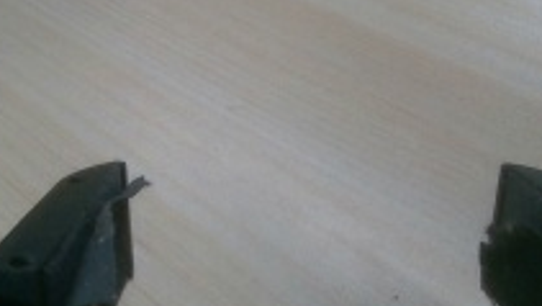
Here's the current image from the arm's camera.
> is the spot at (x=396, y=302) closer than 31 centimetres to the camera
Yes.
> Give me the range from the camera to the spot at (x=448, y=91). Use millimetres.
Approximately 168 millimetres.
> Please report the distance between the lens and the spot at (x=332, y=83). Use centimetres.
I'd say 17.4 centimetres.
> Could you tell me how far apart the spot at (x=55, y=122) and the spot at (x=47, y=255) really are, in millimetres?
My estimate is 122 millimetres.
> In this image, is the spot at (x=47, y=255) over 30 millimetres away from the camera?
Yes.
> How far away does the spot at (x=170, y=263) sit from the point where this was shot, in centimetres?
I'd estimate 15.0 centimetres.
